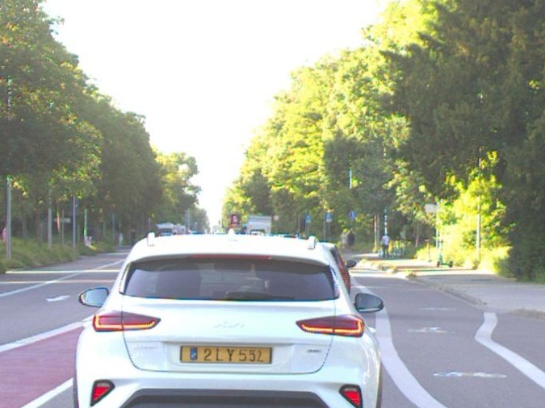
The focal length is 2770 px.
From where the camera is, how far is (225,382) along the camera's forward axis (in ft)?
49.5

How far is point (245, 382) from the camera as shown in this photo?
1506cm

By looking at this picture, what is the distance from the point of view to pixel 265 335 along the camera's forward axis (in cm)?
1511

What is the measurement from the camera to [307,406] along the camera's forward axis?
1506 centimetres

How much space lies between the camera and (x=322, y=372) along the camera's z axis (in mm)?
15131

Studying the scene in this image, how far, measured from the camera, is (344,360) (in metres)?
15.2
